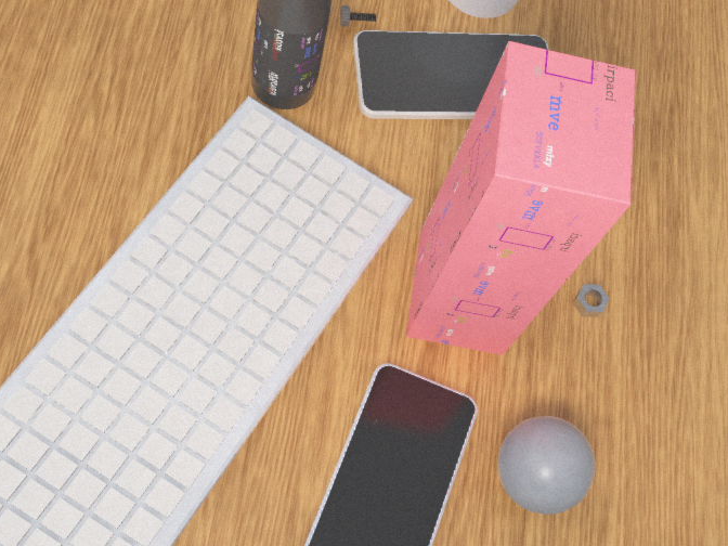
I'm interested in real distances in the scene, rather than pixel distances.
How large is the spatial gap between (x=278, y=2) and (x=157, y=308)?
19.4 centimetres

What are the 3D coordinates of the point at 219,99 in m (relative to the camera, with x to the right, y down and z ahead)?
(-0.098, -0.117, 0.683)

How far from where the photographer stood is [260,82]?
0.671 metres

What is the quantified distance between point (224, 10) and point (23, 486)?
0.352 meters

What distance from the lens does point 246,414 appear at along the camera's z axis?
1.923 feet

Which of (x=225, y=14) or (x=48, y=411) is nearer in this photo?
(x=48, y=411)

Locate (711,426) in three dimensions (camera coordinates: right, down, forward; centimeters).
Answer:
(22.5, 9.9, 64.2)

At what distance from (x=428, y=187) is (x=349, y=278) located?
0.314 feet

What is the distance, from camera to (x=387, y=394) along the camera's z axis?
1.999 ft

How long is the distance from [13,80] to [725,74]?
51.5 centimetres

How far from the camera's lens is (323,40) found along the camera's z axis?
0.638 metres

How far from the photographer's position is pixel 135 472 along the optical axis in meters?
0.561

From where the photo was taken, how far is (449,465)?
0.598 m

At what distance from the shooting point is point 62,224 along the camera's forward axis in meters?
0.631

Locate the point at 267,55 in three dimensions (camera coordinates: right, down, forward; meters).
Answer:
(-0.061, -0.138, 0.639)

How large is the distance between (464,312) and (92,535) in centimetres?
23.9

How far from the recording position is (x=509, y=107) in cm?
45.7

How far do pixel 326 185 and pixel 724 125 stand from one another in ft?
1.023

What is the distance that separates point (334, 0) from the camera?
0.731 m
